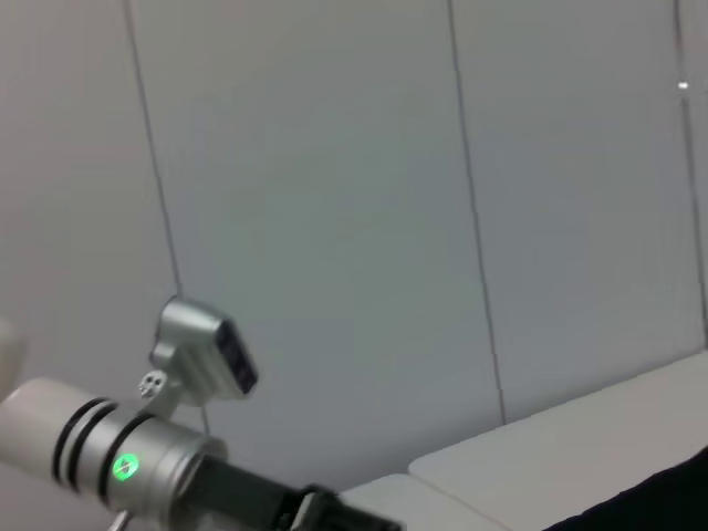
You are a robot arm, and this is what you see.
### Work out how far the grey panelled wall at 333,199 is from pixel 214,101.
Taking depth into account, the grey panelled wall at 333,199 and pixel 214,101 are 7.1 inches apart.

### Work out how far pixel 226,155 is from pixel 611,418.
Taking depth into account, pixel 226,155 and pixel 611,418 are 23.0 inches apart.

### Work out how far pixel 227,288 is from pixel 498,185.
Taking depth into account, pixel 227,288 and pixel 498,185 are 15.4 inches apart.

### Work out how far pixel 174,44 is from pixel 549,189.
Taking depth into account, pixel 174,44 and pixel 549,189 are 20.8 inches apart.

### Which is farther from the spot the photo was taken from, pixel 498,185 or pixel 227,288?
Looking at pixel 498,185 and pixel 227,288, the one further back is pixel 498,185.

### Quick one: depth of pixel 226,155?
Measured from the camera, pixel 226,155 is 30.3 inches away.

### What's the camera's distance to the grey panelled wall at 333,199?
The distance between the lens and the grey panelled wall at 333,199 is 32.4 inches.

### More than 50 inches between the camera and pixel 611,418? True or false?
False

